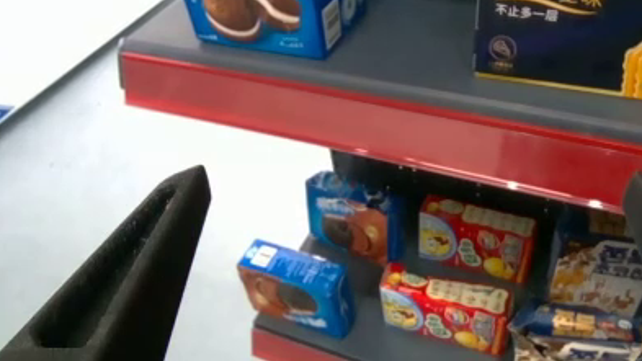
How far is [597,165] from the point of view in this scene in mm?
280

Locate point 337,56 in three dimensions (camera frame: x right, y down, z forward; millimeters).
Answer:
(13, -83, 369)

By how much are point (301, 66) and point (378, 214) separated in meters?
0.331

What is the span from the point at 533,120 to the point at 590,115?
0.103ft

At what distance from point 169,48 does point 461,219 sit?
38.7 cm

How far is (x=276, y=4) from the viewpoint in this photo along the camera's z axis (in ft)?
1.169

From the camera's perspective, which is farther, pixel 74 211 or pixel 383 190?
pixel 74 211

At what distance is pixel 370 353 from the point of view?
24.51 inches

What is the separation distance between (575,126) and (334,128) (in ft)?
0.480

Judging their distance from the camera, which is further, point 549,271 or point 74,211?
point 74,211

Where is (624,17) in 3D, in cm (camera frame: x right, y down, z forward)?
(16.2, -8.7, 27.4)

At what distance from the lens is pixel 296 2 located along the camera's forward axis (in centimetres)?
34.8

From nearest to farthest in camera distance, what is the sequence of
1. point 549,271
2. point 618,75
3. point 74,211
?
point 618,75 < point 549,271 < point 74,211

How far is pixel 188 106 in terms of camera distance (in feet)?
1.309

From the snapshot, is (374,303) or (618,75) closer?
(618,75)

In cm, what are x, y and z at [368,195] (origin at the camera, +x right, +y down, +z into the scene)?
(6.2, 2.0, 67.0)

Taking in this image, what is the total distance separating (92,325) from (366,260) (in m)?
0.635

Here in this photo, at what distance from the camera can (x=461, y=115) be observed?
1.013 ft

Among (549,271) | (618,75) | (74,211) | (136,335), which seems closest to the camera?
(136,335)

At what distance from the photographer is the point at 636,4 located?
26.8cm

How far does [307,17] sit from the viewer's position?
0.351 m

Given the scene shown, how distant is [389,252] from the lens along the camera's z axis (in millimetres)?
685

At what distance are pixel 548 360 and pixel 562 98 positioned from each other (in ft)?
0.950
